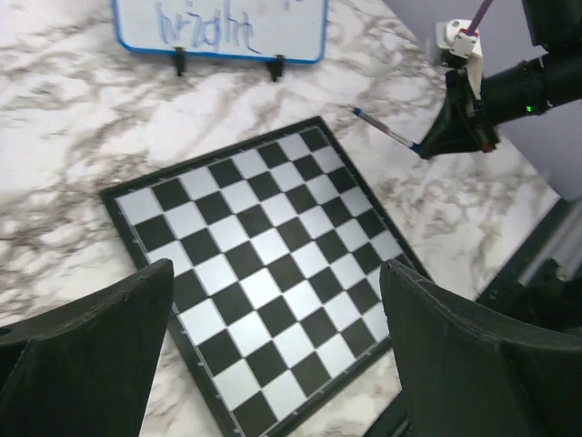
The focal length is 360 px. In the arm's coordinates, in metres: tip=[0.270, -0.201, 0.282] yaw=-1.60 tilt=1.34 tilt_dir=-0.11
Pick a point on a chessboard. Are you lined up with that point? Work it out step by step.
Chessboard: at (277, 237)
Spot straight below the gripper: (212, 342)
Error right in the picture ≈ 0.065 m
Error up in the picture ≈ 0.123 m
Picture right, in the arm's axes = (cos(yaw), sin(yaw)) = (cos(-1.60), sin(-1.60)) = (-0.029, -1.000)
Picture up, in the arm's axes = (-sin(yaw), cos(yaw)) = (1.000, -0.029)
Move = error right · picture right + error up · picture up = 0.065 · (-0.029, -1.000) + 0.123 · (1.000, -0.029) = (0.121, -0.069) m
Target = tip + move = (0.270, -0.201) + (0.121, -0.069) = (0.391, -0.270) m
Length of the move = √(0.121² + (-0.069)²) = 0.139 m
Lined up (within 0.02 m)? 0.139 ≥ 0.02, so no
